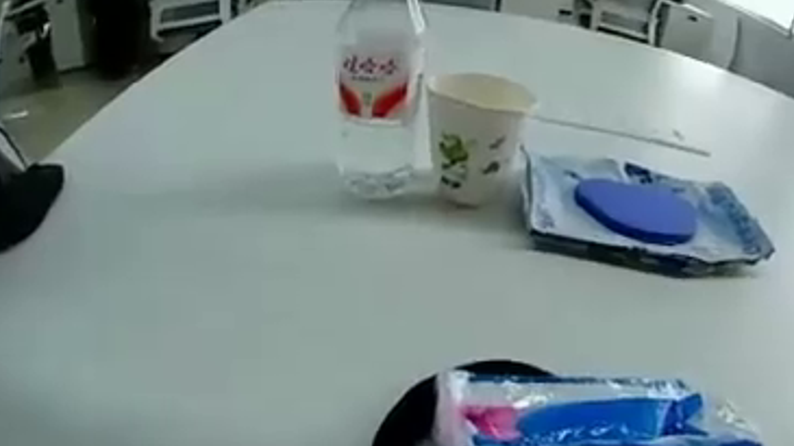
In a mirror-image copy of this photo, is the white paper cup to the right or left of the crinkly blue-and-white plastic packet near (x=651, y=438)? Right
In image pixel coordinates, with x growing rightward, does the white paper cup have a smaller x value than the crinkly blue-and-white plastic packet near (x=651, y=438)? Yes
